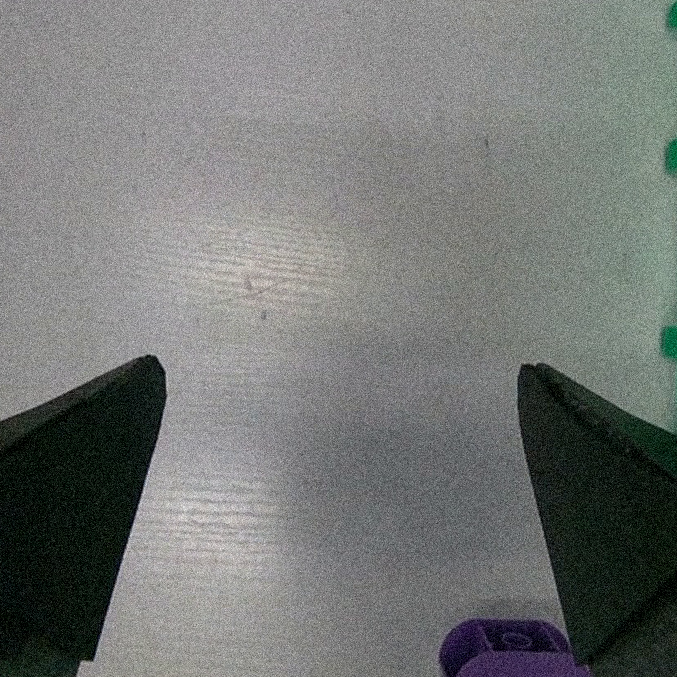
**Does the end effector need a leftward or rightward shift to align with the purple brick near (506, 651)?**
right

